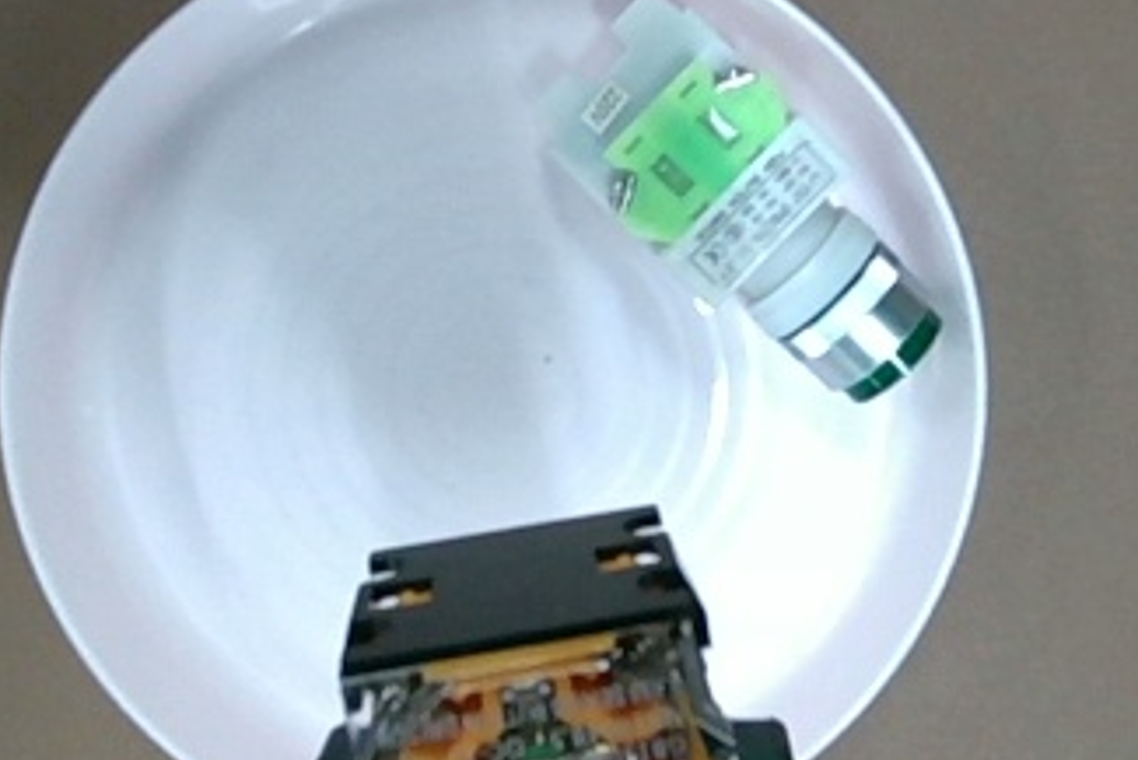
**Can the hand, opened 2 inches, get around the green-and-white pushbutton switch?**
Yes

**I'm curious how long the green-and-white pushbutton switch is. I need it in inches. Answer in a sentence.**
It comes to about 3 inches.

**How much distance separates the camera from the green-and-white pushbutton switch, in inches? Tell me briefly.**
Estimated at 9 inches.

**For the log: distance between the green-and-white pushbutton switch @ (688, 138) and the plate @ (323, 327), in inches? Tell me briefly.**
About 3 inches apart.

